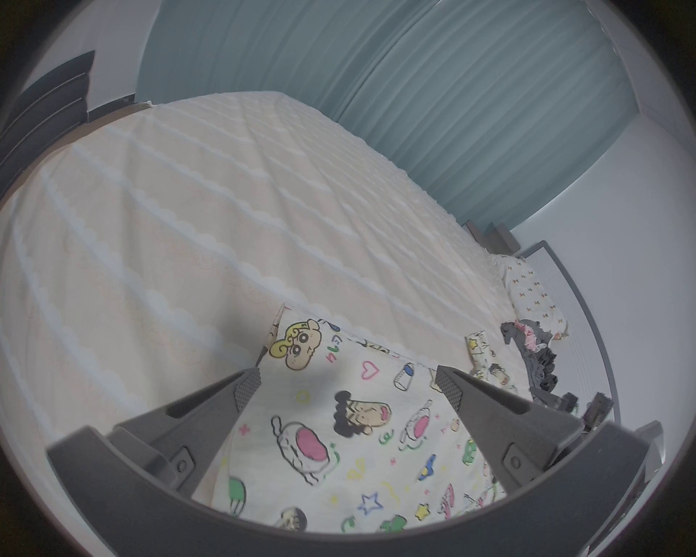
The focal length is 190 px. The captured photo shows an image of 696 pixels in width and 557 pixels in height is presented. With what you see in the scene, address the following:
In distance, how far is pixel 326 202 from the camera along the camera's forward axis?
1.018 ft

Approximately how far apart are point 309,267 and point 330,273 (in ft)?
0.092

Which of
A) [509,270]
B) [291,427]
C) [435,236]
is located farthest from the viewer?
[509,270]

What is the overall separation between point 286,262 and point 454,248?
0.646 meters

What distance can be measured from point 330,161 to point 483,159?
1245 mm

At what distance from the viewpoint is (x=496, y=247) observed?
4.474 ft

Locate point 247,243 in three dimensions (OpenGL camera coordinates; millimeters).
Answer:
(-106, 37, -185)

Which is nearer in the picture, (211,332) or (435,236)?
(211,332)

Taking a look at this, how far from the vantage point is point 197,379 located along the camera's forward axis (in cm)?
10.2

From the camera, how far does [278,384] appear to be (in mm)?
123

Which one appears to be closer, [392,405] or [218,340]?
[218,340]

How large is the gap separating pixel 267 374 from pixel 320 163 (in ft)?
1.393

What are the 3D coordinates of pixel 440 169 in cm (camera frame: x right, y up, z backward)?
(64.6, 74.8, -109.4)

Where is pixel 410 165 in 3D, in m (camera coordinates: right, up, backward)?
(0.429, 0.756, -1.103)

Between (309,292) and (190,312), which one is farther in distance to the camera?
(309,292)

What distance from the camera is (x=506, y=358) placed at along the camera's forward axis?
1.505 ft

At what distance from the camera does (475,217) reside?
137.0 cm

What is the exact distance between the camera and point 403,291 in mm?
303

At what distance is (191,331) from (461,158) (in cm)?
151.6

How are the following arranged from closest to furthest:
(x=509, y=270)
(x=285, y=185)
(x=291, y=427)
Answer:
(x=291, y=427), (x=285, y=185), (x=509, y=270)

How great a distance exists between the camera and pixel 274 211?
0.755 feet

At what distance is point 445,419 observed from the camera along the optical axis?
20.2cm

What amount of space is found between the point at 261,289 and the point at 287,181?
8.02 inches
